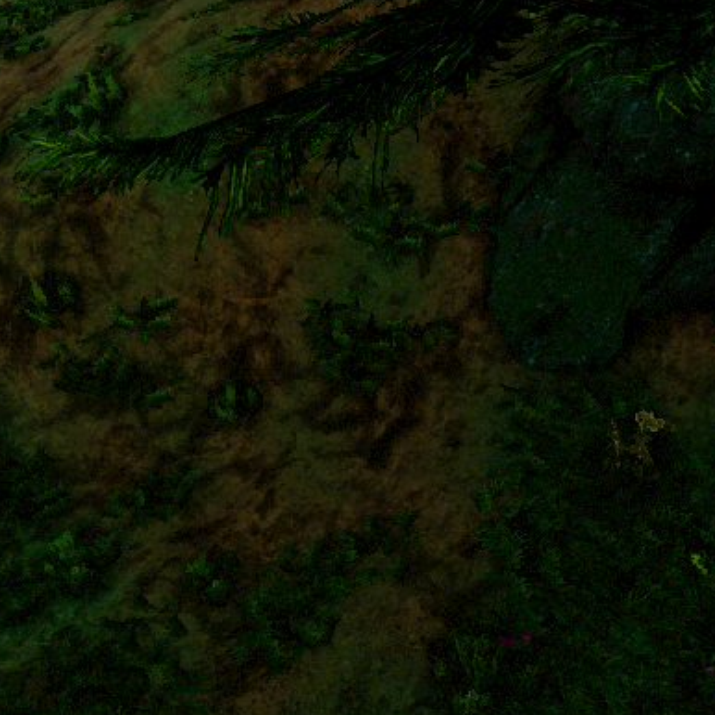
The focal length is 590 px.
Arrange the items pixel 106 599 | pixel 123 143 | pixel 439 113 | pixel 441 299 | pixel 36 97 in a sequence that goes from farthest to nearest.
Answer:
1. pixel 36 97
2. pixel 439 113
3. pixel 441 299
4. pixel 106 599
5. pixel 123 143

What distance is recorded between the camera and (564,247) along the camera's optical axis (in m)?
6.25

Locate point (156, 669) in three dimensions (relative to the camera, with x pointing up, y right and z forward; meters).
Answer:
(-2.23, -1.42, 4.09)

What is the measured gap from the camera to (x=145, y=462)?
21.0 feet

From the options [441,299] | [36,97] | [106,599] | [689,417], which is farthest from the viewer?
[36,97]

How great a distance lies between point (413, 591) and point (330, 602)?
642mm

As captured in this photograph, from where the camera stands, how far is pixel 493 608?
163 inches

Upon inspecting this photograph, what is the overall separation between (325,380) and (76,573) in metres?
3.15

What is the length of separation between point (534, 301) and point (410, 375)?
1533mm

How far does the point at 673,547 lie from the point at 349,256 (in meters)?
4.67

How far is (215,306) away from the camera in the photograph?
7263 mm

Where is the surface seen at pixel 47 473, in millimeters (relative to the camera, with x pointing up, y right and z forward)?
(-1261, -3282, 6375)

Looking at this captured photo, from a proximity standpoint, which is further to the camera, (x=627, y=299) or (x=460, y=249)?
(x=460, y=249)

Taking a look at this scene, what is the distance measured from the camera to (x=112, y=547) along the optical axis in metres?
5.11

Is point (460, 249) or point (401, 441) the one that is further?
point (460, 249)

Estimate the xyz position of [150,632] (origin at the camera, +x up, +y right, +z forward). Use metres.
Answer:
(-2.10, -1.56, 4.40)

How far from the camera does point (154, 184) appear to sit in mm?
7367

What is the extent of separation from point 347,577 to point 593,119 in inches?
207

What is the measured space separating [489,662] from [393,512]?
1.82m

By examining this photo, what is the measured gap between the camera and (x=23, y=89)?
934cm

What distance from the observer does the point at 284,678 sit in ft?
12.7

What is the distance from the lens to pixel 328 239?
7.31 m

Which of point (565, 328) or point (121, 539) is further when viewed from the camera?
point (565, 328)
